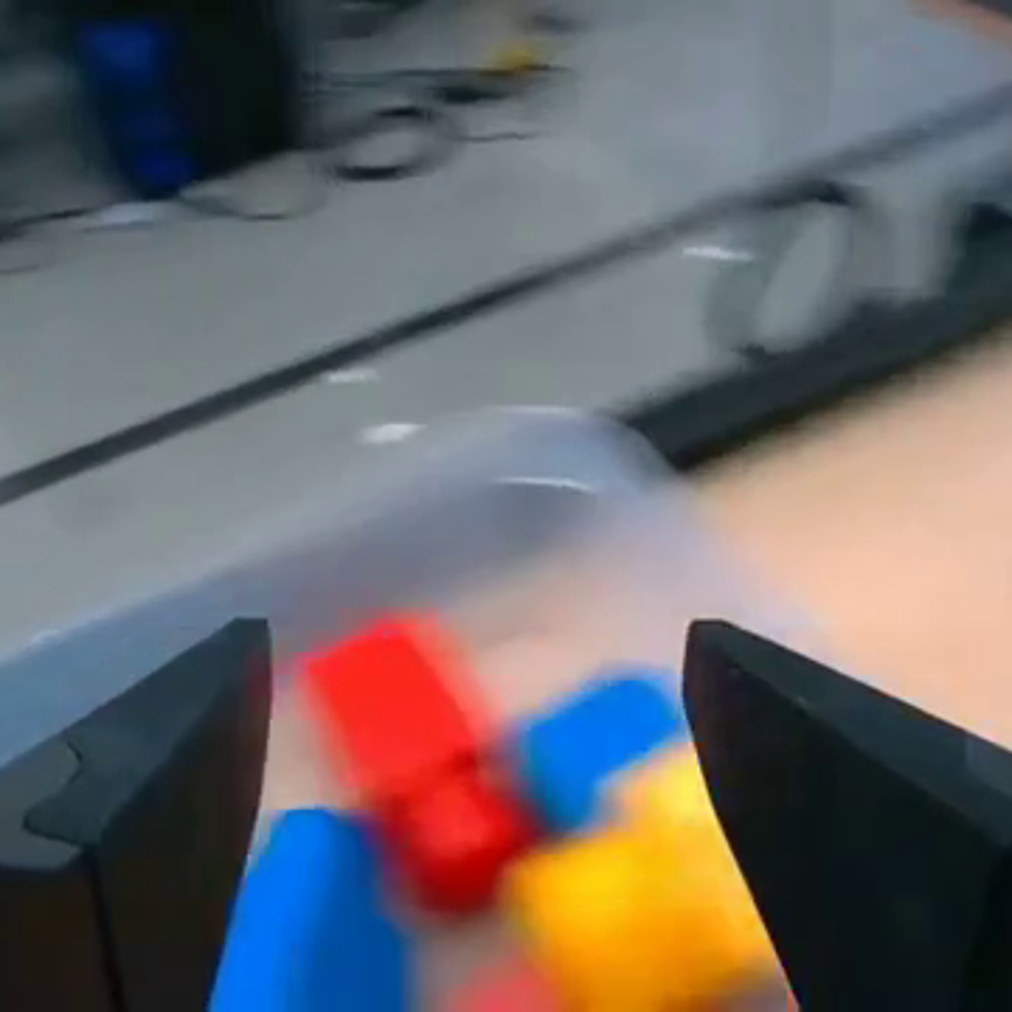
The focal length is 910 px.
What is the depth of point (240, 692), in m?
0.091
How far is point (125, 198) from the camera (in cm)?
219.8
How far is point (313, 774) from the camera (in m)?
0.212
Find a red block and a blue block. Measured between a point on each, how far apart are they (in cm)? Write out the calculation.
Red block: at (392, 701), depth ~ 18.3 cm
Blue block: at (316, 943), depth ~ 14.6 cm
Offset across the image ~ 3.4 cm
Depth offset = 18.3 - 14.6 = 3.7 cm
Straight-line distance = sqrt(offset across the image**2 + depth offset**2) = sqrt(3.4**2 + 3.7**2) = 5.0 cm
